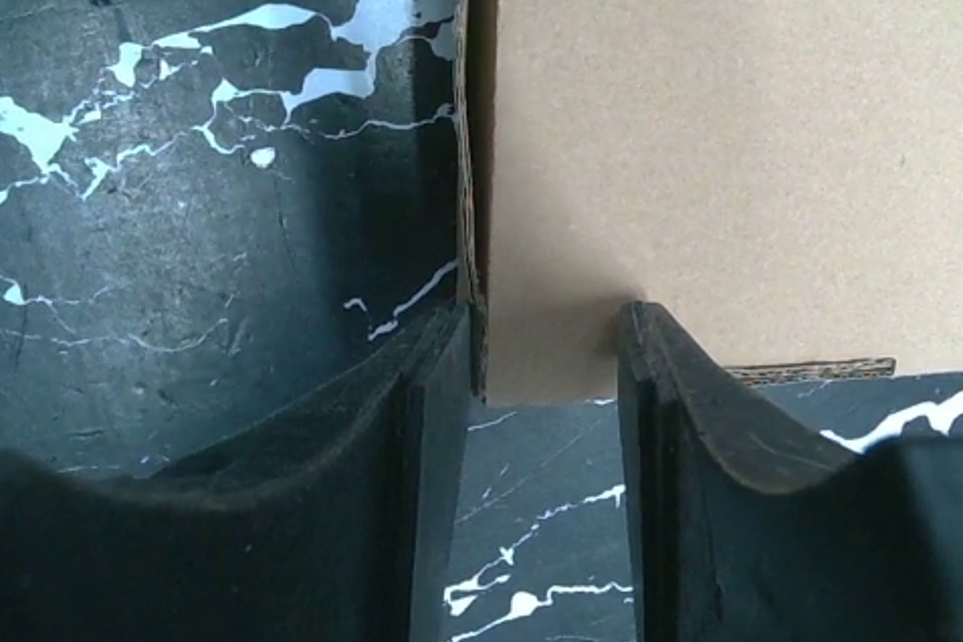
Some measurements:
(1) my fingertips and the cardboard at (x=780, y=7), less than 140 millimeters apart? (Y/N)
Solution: Y
